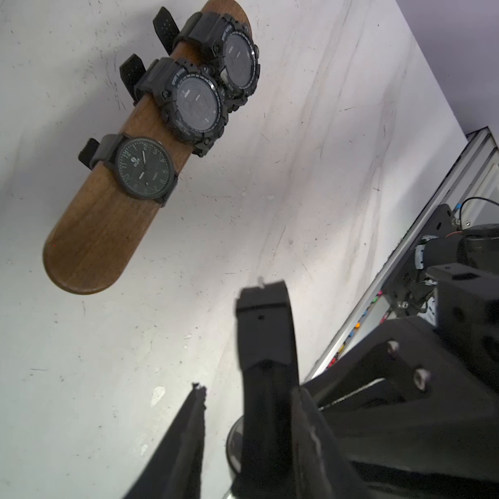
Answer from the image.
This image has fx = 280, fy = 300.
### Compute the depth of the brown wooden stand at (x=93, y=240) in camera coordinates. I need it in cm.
18.6 cm

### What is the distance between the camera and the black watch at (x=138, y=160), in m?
0.194 m

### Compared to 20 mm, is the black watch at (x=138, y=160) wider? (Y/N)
Y

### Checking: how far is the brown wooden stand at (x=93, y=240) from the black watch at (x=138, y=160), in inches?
2.3 in

